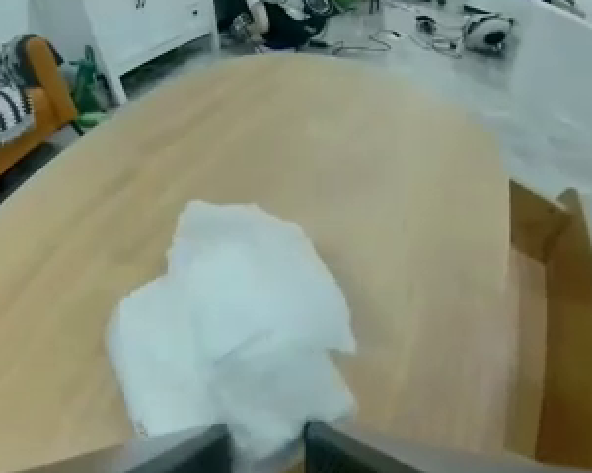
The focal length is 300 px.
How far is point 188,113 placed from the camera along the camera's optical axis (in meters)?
0.353

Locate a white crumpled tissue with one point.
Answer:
(233, 324)

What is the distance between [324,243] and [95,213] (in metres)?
0.208

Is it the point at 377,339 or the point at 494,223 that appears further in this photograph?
the point at 494,223

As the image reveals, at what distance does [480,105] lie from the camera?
1361 mm

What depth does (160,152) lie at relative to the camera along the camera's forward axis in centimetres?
29.8

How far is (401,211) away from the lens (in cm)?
23.8

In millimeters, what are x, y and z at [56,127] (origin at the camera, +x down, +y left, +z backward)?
(-490, 975, -992)

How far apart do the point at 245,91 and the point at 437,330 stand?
0.366 metres

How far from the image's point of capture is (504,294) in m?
0.190

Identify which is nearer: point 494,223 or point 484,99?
point 494,223

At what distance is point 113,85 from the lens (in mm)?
1353

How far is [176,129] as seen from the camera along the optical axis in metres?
0.329

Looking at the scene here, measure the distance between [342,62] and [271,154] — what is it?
28.4 centimetres

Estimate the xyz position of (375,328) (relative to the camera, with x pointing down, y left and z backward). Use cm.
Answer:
(5.5, -4.9, -17.5)

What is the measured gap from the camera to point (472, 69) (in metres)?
1.727

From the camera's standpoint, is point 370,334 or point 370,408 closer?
point 370,408

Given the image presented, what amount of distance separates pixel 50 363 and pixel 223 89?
0.386 m
